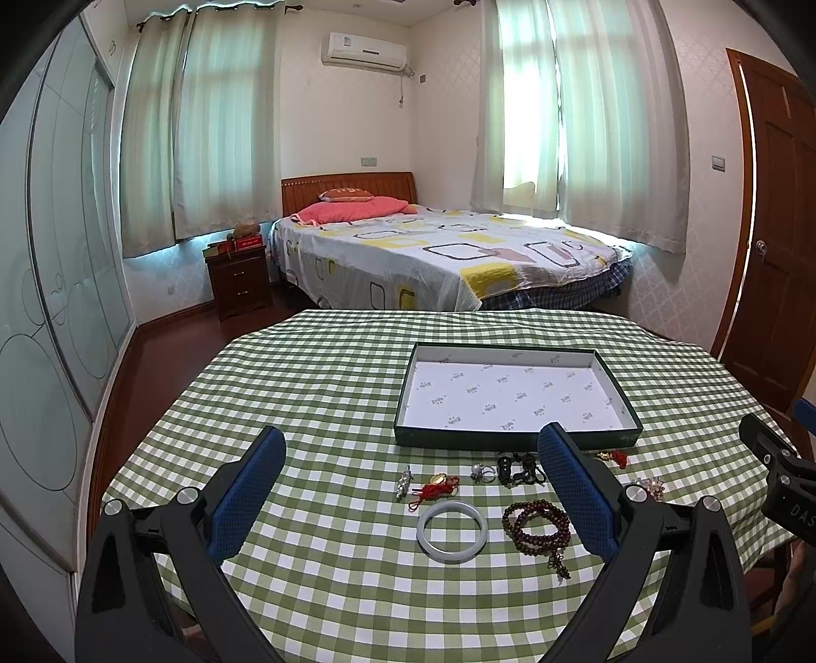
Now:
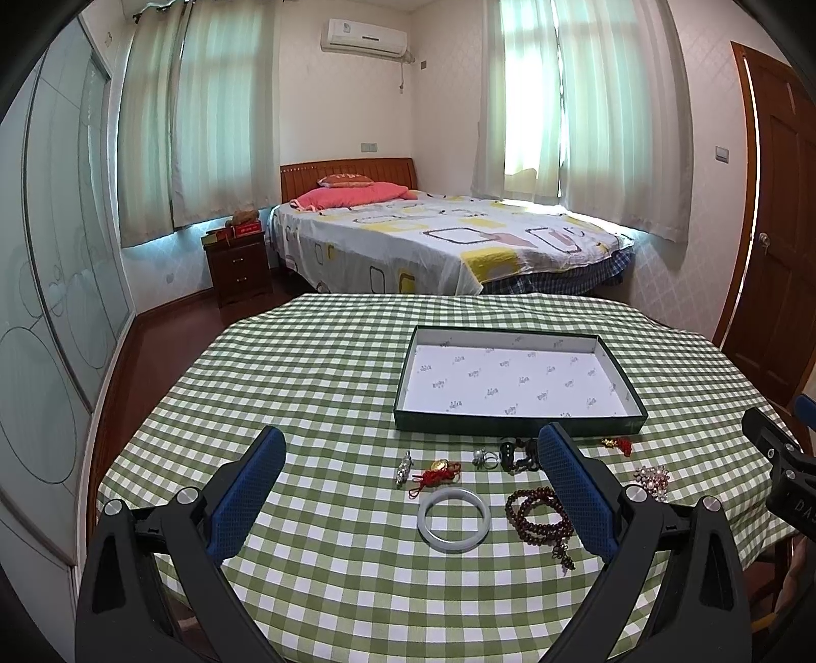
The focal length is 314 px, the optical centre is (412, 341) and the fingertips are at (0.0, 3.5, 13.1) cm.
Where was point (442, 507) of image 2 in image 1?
[441, 519]
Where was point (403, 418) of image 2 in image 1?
[403, 434]
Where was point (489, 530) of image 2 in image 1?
[487, 541]
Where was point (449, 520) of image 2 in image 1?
[448, 532]
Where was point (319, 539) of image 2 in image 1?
[322, 550]
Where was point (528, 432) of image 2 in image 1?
[524, 446]
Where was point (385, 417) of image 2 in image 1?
[385, 433]
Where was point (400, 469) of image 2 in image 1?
[400, 483]
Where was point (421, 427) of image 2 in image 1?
[421, 442]
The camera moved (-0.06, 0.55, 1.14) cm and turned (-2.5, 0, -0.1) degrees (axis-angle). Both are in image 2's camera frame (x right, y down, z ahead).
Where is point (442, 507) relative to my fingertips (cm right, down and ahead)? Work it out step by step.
Match in image 1: (441, 519)
Lens distortion: too large to triangulate
Depth by eye: about 27.6 cm
Right of the camera: about 2.9 cm
Down from the camera: about 16.3 cm
Offset = (right, down, depth) - fingertips = (2.9, 16.3, 27.6) - (0.0, 3.5, 13.1) = (2.9, 12.8, 14.5) cm
Between the fingers? no
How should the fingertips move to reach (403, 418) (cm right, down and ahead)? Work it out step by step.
Match in image 1: (403, 434)
Lens distortion: small
Corrected for the turn = (403, 434) rotated by (2.5, 0, 0.1) degrees = (403, 419)
Shift in y = 419 - 418 = 1 px, too small to triangulate
Depth by eye: about 35.2 cm
Right of the camera: about -1.0 cm
Down from the camera: about 8.8 cm
Offset = (right, down, depth) - fingertips = (-1.0, 8.8, 35.2) - (0.0, 3.5, 13.1) = (-1.0, 5.3, 22.1) cm
Between the fingers? no
